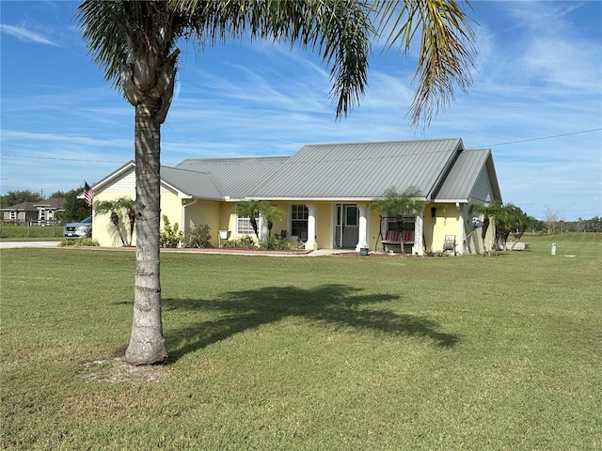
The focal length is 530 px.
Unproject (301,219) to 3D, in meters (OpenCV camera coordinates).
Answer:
(0.02, -0.29, 25.09)

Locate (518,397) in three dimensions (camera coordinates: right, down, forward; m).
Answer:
(1.99, 1.58, 4.80)

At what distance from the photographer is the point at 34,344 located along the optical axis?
6262 millimetres

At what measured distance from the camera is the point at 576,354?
634 cm

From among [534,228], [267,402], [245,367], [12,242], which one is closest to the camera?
[267,402]

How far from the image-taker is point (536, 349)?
6527 millimetres

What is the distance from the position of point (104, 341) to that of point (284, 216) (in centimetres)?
1813

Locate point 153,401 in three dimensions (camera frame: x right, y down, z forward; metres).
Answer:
(-1.26, 1.51, 4.50)

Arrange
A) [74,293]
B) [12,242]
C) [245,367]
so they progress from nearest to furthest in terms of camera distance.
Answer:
[245,367] → [74,293] → [12,242]

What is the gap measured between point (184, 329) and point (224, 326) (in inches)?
22.3

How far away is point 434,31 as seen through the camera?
428cm

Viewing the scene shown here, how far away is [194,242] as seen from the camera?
23.7 m

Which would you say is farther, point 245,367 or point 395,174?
point 395,174

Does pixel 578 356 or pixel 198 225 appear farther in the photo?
pixel 198 225

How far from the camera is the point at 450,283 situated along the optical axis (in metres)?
13.1

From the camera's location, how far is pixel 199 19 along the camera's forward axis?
20.8 feet

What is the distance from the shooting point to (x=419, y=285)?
12.6 m

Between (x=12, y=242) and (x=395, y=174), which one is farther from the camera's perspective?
(x=12, y=242)

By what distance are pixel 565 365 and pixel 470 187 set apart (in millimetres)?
16790

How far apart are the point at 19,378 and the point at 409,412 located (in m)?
3.64

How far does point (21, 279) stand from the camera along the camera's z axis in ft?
39.8

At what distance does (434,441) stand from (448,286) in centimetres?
904

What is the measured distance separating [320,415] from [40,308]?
6.07 metres
